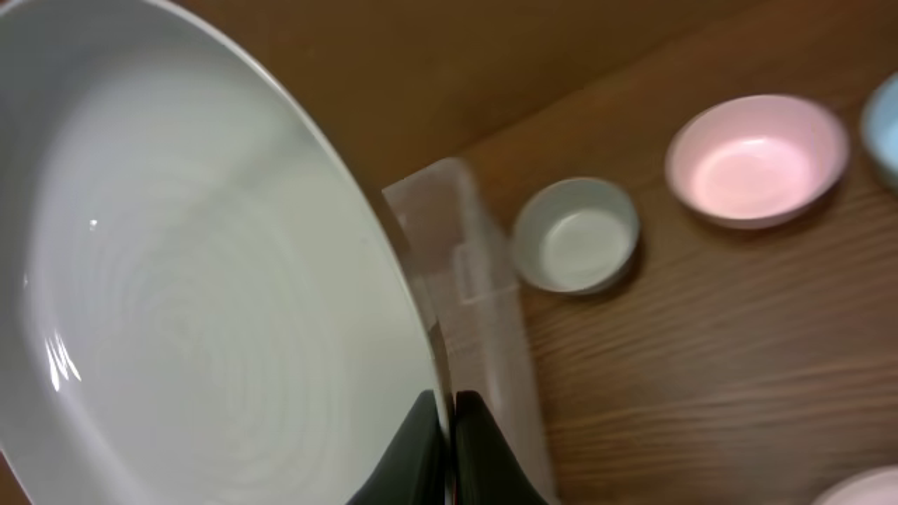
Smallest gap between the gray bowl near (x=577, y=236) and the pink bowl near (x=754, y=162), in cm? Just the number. 3.5
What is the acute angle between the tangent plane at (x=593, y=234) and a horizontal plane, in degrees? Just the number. 2
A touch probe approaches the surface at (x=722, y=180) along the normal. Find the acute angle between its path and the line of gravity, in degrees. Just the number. 13
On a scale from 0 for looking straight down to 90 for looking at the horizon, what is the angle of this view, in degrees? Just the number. 41
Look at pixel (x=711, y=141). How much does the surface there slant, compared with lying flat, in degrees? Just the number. 57
